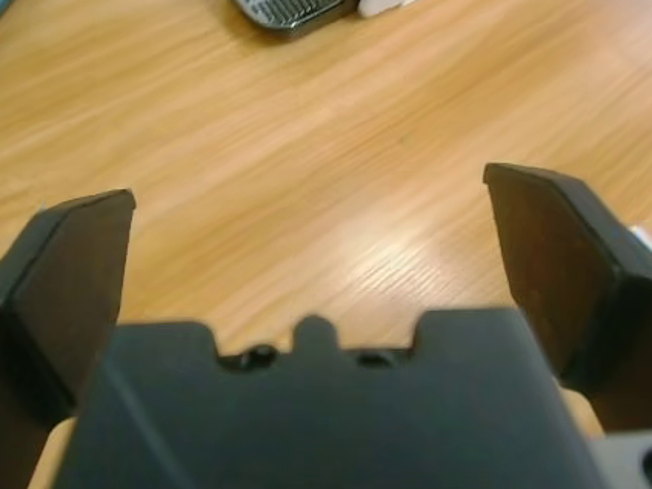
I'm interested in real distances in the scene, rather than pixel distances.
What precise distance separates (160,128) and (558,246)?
30.1 centimetres

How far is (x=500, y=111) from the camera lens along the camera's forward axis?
0.400 m

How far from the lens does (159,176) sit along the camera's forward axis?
12.57 inches

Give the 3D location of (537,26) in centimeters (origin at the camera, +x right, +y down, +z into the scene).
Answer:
(19.8, -20.4, 43.0)

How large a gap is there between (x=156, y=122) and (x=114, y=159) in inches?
1.60

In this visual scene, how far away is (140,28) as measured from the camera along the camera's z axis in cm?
33.9

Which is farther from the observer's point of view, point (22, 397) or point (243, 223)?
point (243, 223)

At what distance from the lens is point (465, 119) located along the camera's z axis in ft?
1.277

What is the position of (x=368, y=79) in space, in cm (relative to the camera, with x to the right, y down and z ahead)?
(3.5, -13.8, 37.6)

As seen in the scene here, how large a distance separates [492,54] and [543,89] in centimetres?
5.6

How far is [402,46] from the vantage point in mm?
391

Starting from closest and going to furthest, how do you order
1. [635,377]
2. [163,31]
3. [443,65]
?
[635,377] → [163,31] → [443,65]

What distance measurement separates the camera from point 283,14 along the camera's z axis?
1.126ft

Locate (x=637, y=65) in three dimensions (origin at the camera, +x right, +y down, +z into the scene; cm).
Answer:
(30.1, -17.4, 44.8)

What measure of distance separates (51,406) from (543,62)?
18.30 inches

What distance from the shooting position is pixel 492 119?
396 millimetres

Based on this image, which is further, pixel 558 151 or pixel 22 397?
pixel 558 151

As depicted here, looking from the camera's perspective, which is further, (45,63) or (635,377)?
(45,63)

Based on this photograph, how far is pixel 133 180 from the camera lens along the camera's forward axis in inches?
12.37

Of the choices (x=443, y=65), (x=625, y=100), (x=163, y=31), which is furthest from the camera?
(x=625, y=100)

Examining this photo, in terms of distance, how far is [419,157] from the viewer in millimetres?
371

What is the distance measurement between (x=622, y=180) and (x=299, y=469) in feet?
1.506

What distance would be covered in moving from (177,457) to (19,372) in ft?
0.167
